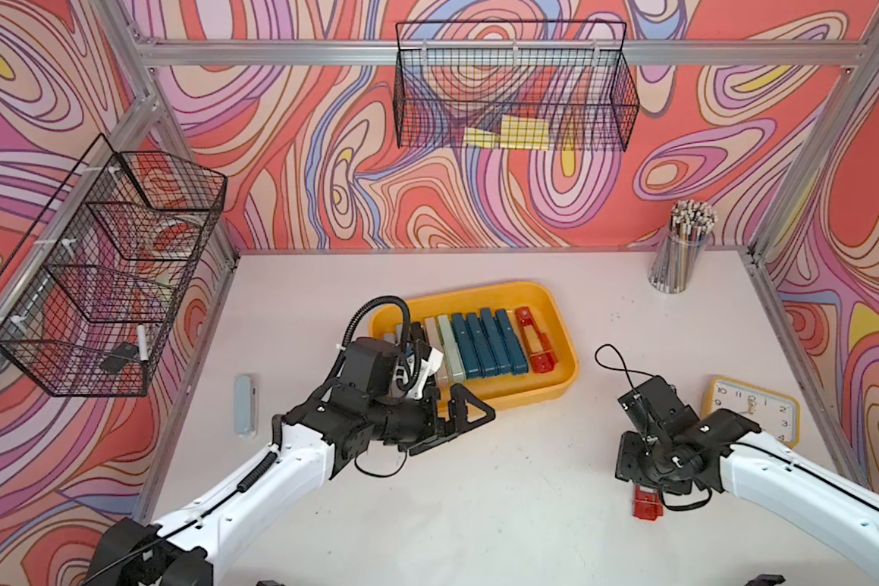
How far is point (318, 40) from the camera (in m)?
0.92
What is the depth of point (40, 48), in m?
0.73
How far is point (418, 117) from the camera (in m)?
1.03
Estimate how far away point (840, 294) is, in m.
1.01
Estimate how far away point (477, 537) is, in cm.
84.9
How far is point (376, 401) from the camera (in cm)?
69.9
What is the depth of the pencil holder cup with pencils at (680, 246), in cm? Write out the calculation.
Physical span ≈ 19.9 cm
Endpoints: (663, 292), (698, 201)
Span in the image = √((698 − 663)² + (292 − 201)²) = 97 px
Focal length ≈ 560 px
Distance = focal length × physical span / span in the image = 560 × 19.9 / 97 = 114.9 cm
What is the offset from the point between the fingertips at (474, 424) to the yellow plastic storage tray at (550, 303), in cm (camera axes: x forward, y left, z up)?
25.5, -14.7, 17.5
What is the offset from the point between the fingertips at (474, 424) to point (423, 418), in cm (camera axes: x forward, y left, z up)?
-7.3, 6.7, 2.5
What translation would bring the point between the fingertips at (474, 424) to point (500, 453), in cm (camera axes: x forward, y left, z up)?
13.3, -4.6, -7.7
